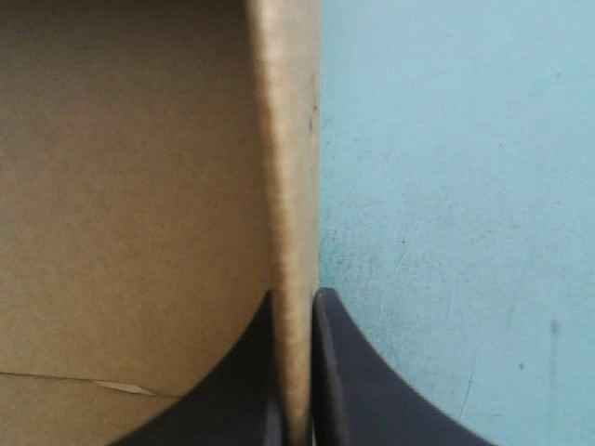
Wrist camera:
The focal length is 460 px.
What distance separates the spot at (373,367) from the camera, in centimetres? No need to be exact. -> 8 cm
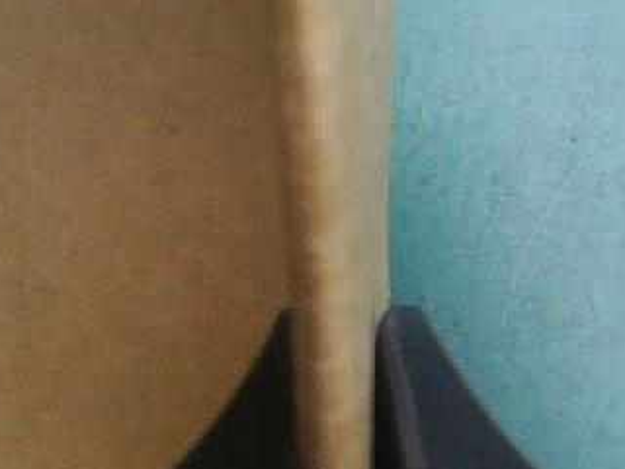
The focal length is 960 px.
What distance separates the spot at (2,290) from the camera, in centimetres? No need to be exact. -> 18 cm
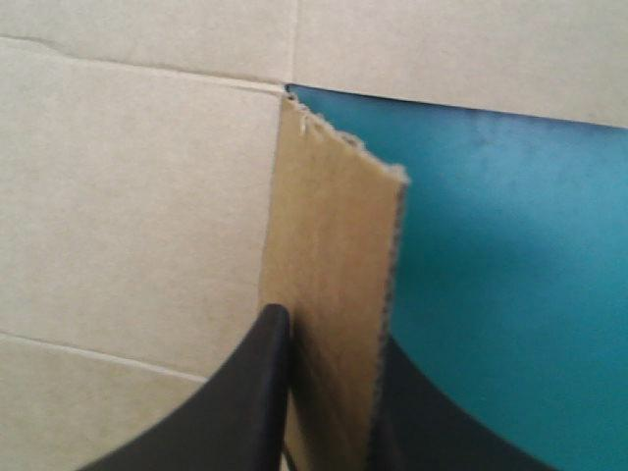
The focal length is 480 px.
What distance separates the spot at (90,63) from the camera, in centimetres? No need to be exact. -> 16 cm
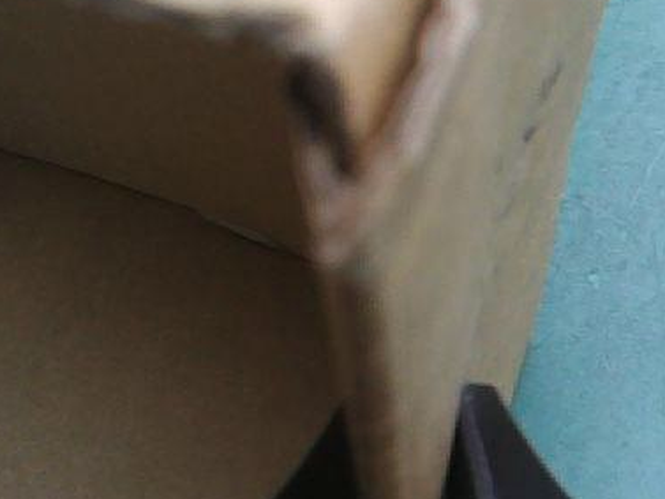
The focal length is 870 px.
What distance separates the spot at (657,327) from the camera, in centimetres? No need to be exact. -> 23 cm
